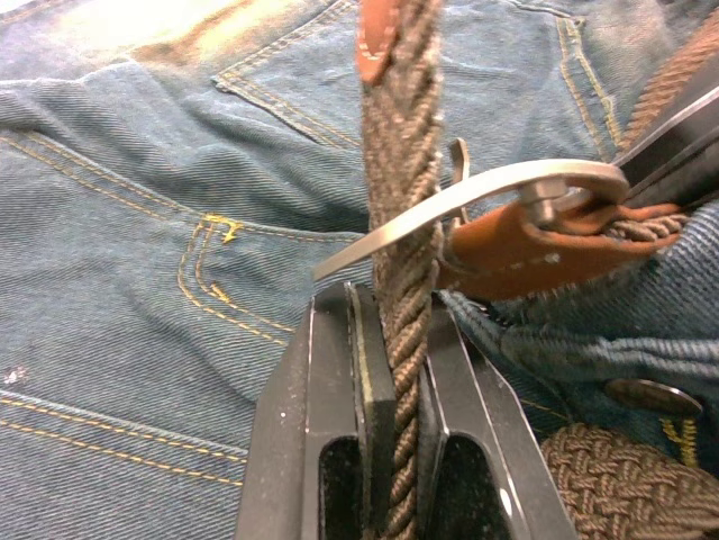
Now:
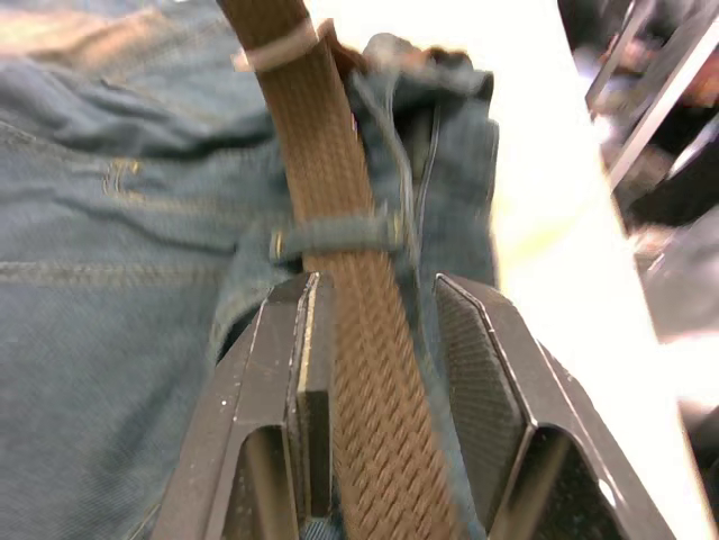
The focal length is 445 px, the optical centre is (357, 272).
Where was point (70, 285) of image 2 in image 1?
[102, 463]
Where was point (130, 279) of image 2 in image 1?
[184, 468]
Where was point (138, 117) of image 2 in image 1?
[245, 141]
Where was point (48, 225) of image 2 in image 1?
[100, 334]
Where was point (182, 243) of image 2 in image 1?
hidden
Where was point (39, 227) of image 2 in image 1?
[89, 337]
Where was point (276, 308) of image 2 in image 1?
on the gripper
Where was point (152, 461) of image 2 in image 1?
out of view
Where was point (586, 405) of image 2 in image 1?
on the gripper
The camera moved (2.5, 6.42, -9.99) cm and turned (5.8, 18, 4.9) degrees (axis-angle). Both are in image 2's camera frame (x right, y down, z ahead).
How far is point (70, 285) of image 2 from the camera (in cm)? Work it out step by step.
Match in image 1: (102, 463)
Lens distortion: small
Without the rotation = (102, 463) rotated by (-5.8, -18, -4.9) degrees = (-133, 624)
Shift in y = 624 - 285 = 339 px
Pixels from centre = 624 - 272 = 352 px
Depth = (focal length × move down - pixels from centre × move ahead) / shift = (445 × 6.42 - 352 × (-9.99)) / 339 = (2856.9 - (-3516.48)) / 339 = 6373.38 / 339 = 18.8 cm
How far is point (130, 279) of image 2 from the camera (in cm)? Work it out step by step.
Match in image 1: (184, 468)
Lens distortion: small
Without the rotation = (184, 468) rotated by (-5.8, -18, -4.9) degrees = (2, 598)
Shift in y = 598 - 279 = 319 px
Pixels from centre = 598 - 272 = 326 px
Depth = (focal length × move down - pixels from centre × move ahead) / shift = (445 × 6.42 - 326 × (-9.99)) / 319 = (2856.9 - (-3256.74)) / 319 = 6113.64 / 319 = 19.2 cm
